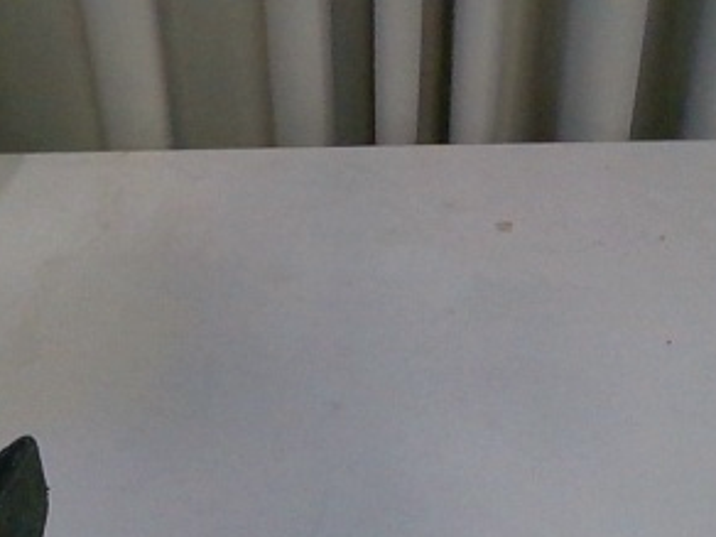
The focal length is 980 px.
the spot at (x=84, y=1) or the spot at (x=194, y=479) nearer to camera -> the spot at (x=194, y=479)
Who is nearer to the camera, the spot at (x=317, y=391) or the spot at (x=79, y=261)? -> the spot at (x=317, y=391)
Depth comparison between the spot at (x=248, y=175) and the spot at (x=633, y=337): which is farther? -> the spot at (x=248, y=175)
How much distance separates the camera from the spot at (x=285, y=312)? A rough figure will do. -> around 44 centimeters
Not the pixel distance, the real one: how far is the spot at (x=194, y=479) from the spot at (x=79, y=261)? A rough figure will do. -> around 17 centimeters
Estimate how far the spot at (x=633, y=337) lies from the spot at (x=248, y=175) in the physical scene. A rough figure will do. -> around 25 centimeters
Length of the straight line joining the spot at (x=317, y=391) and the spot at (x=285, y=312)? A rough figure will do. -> around 6 centimeters
